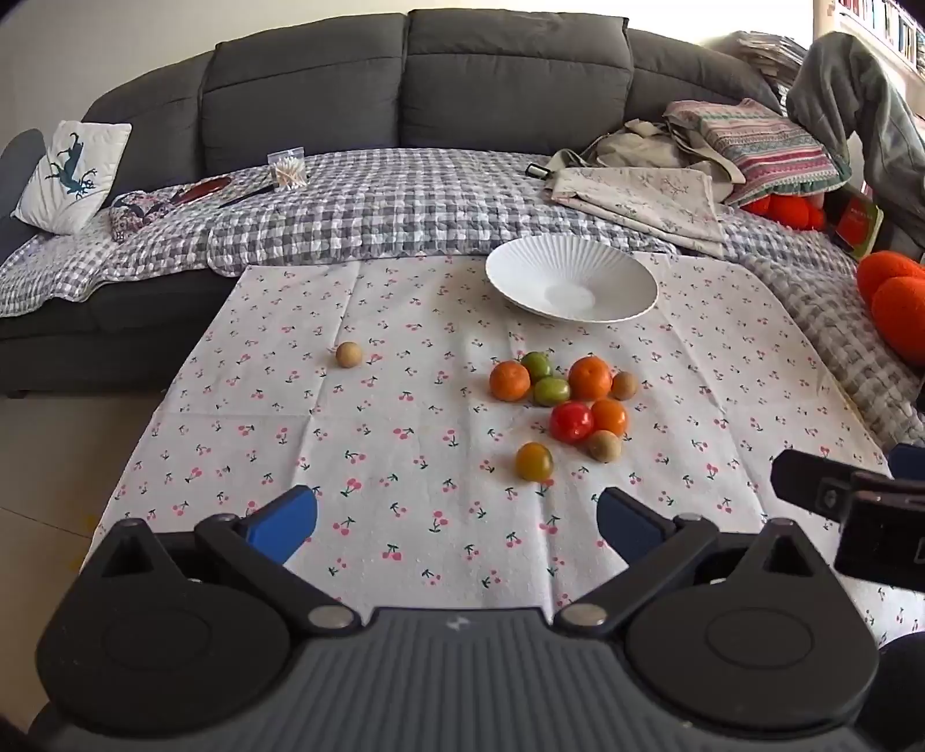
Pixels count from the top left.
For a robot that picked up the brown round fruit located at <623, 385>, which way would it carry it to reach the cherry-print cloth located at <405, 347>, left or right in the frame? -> Left.
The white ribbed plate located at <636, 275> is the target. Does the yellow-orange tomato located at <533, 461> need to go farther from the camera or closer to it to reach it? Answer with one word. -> Farther.
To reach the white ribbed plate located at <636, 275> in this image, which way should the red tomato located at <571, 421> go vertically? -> Up.
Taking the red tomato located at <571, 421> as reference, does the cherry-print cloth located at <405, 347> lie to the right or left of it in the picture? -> Left.
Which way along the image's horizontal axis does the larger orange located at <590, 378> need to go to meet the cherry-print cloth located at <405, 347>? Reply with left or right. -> Left.
